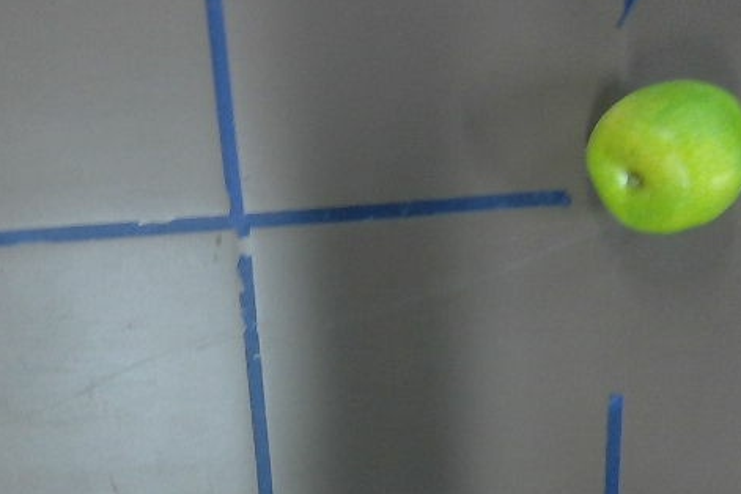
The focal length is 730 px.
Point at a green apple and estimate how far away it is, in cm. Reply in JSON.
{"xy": [672, 148], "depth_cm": 37.8}
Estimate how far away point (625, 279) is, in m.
0.47
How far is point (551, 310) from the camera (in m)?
0.47
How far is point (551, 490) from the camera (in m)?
0.51
